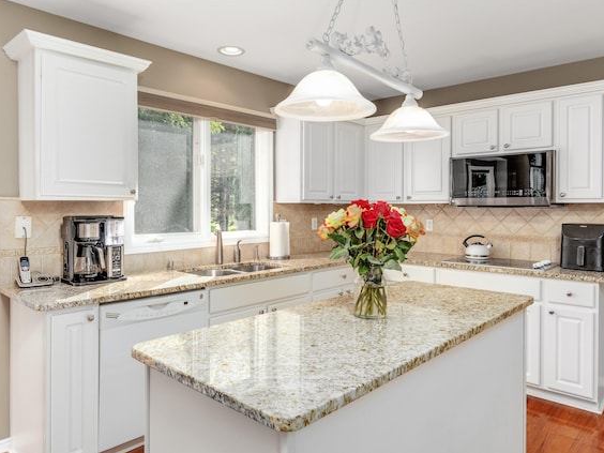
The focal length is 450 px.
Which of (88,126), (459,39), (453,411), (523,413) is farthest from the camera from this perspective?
(459,39)

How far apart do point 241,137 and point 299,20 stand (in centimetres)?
132

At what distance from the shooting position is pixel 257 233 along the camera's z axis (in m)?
3.92

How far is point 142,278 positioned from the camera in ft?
9.19

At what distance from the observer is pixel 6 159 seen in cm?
249

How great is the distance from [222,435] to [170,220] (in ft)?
7.92

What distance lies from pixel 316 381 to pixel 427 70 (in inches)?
128

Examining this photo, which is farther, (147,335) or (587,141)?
(587,141)

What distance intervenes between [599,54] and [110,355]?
3.89 meters

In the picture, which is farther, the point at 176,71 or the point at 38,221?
the point at 176,71

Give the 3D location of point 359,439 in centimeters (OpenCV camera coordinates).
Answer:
(15, 55, 116)

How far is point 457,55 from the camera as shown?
3345mm

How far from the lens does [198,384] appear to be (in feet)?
3.61

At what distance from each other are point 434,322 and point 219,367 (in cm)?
84

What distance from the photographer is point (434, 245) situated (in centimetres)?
437

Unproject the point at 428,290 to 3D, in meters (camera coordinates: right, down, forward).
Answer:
(0.64, 0.33, 2.25)

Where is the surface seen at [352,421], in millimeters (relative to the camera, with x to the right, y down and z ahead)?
(130, 498, 1137)

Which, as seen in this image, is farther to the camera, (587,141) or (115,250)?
(587,141)

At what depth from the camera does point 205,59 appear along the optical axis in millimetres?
3429

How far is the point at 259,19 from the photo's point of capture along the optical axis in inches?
107

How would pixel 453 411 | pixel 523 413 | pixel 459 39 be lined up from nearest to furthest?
1. pixel 453 411
2. pixel 523 413
3. pixel 459 39

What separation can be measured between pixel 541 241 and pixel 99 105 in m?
3.42

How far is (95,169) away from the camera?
254cm
